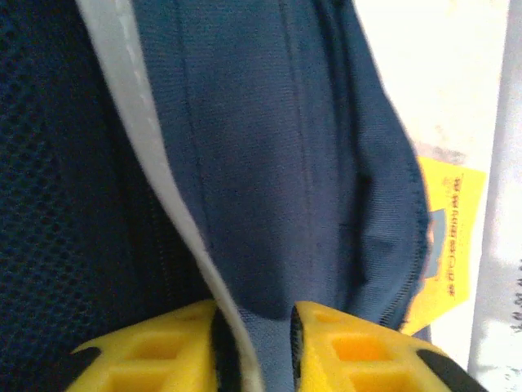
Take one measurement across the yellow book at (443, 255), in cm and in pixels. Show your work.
Physical size ≈ 14.3 cm
Edges: (437, 318), (452, 164)
Size in pixels = √((452 - 437)² + (318 - 164)²) = 155 px
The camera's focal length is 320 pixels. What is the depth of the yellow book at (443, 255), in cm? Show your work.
Depth = focal length · physical size / size in pixels = 320 · 14.3 / 155 = 29.5 cm
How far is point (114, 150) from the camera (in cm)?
7.4
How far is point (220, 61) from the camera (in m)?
0.09
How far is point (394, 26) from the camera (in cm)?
22.3
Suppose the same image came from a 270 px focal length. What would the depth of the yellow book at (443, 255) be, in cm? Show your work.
Depth = focal length · physical size / size in pixels = 270 · 14.3 / 155 = 24.9 cm
